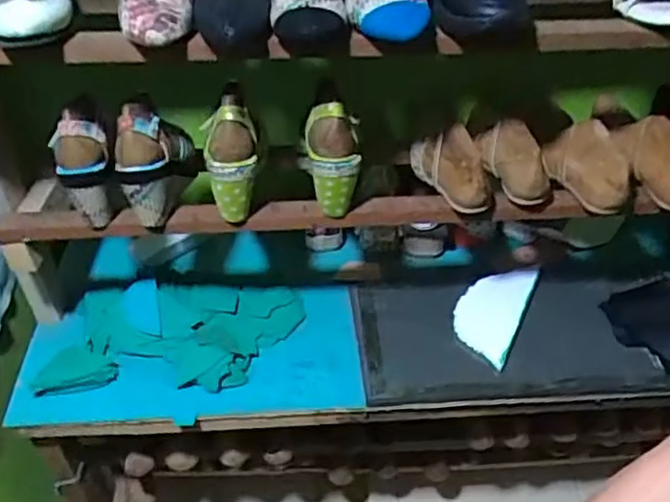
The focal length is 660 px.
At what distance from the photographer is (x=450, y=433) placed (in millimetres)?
1124

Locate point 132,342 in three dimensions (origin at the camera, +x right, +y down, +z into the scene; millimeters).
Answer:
(-313, 140, 1009)

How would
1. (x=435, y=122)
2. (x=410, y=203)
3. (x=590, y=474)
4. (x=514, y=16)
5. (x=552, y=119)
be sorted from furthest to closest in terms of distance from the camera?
(x=590, y=474) → (x=552, y=119) → (x=435, y=122) → (x=410, y=203) → (x=514, y=16)

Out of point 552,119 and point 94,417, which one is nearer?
point 94,417

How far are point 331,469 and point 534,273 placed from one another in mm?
557

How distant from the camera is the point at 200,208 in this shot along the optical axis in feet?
2.865

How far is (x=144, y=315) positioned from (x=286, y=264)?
12.05 inches

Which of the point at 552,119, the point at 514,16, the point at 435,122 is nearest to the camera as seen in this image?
the point at 514,16

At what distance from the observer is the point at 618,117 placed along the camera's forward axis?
1008 millimetres

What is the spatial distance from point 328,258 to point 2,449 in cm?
63.4

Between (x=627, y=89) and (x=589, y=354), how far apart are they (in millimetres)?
469

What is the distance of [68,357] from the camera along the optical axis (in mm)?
993

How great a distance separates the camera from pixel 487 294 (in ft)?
3.583

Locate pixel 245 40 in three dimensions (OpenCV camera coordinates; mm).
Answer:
(-94, -222, 687)

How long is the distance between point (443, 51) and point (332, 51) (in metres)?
0.126

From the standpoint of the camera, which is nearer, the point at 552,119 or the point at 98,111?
the point at 98,111

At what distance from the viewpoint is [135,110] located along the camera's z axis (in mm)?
777

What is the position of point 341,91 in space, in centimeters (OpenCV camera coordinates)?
(1.0, -23.1, 95.3)

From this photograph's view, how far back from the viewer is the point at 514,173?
0.882 metres

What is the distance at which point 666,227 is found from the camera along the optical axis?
121.6 cm

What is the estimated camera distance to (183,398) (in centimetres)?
95.5

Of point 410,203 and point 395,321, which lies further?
point 395,321

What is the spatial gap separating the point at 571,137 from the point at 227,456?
75.2 centimetres
